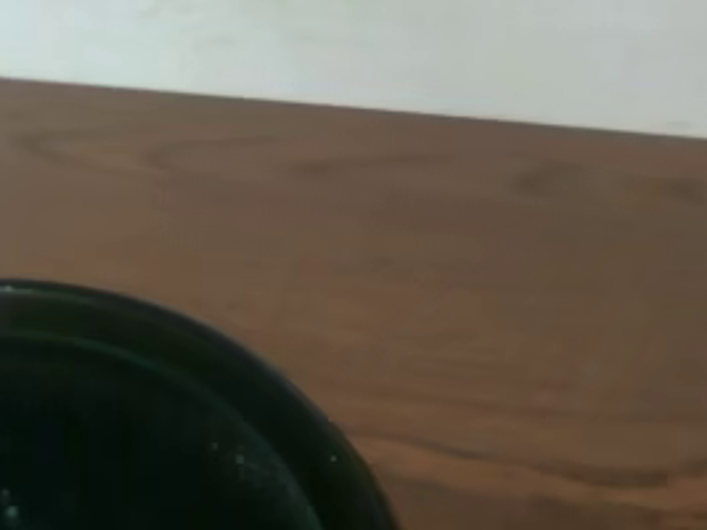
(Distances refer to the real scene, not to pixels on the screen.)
| the point at (202, 396) → the point at (62, 109) length | 343mm. |
| the point at (578, 102) z distance from camera | 562mm. |
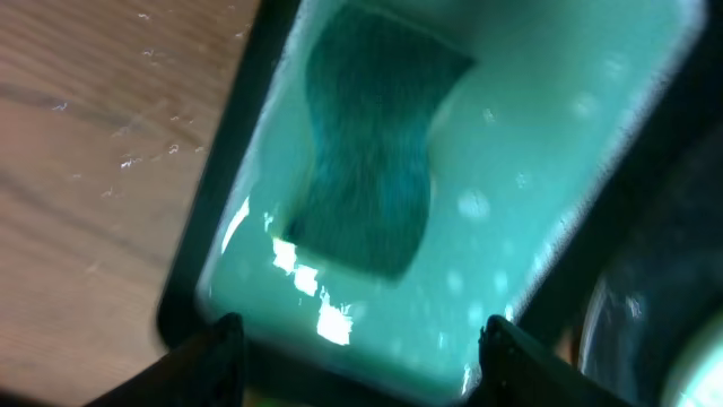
| the point at (177, 87) → the point at (267, 127) length | 50mm. |
| the point at (267, 127) z distance from camera | 185mm. |
